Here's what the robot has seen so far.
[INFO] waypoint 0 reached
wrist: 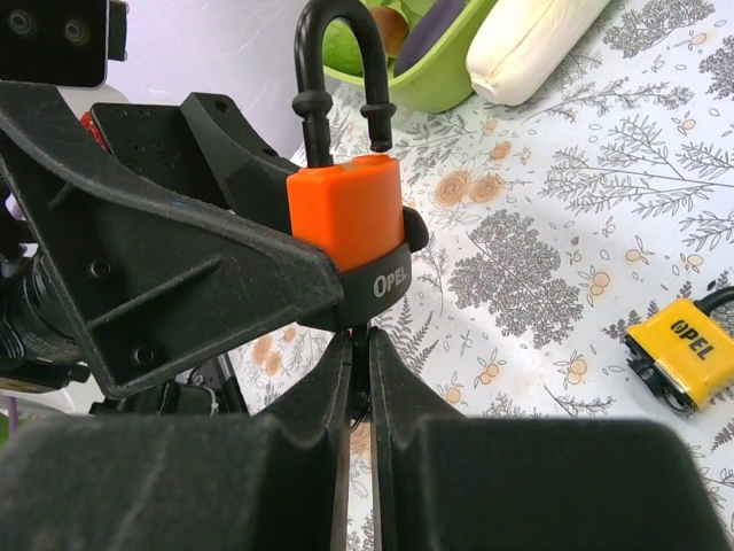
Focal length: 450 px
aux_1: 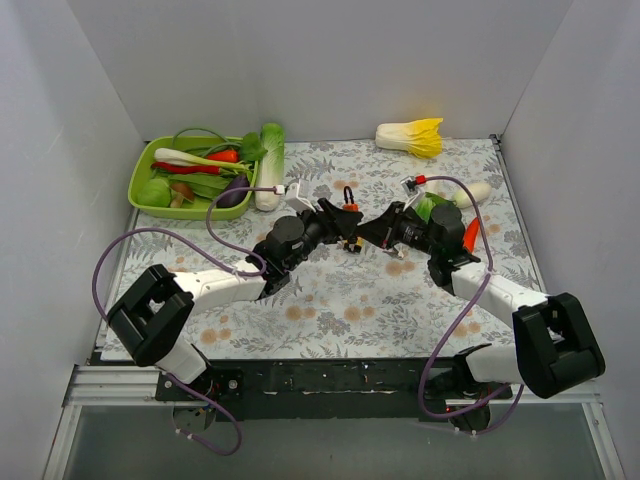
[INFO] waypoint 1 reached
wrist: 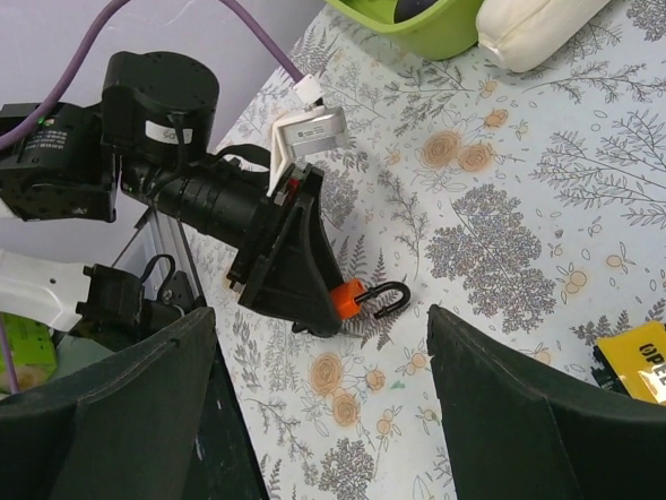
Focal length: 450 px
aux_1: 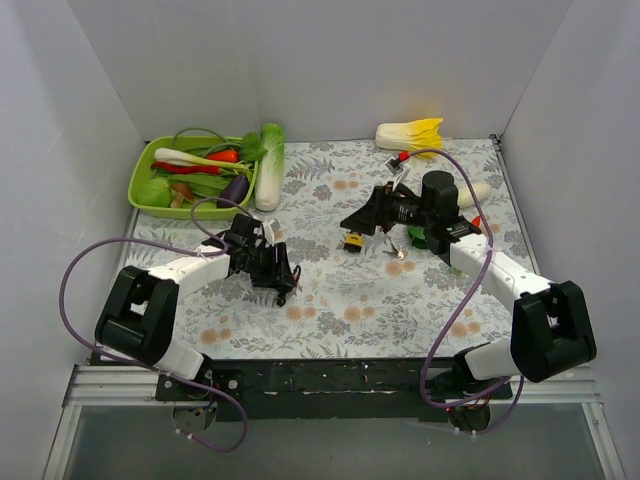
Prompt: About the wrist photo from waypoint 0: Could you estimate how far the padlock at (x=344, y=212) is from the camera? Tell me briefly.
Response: 11.4 cm.

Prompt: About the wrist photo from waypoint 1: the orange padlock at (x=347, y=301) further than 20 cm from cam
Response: Yes.

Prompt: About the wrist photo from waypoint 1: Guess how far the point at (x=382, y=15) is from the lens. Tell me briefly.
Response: About 55.2 cm.

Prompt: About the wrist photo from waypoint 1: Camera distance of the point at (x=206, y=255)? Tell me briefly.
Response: I'd estimate 63.2 cm.

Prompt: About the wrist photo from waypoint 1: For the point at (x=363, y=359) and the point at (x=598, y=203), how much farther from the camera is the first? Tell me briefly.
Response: My estimate is 8.0 cm.

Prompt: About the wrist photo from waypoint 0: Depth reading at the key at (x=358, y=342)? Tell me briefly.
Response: The camera is 13.0 cm from the key at (x=358, y=342).

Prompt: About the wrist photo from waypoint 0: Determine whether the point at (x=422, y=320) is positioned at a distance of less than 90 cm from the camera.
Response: Yes.

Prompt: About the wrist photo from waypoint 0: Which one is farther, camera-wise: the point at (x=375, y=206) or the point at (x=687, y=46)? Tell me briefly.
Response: The point at (x=687, y=46) is further away.

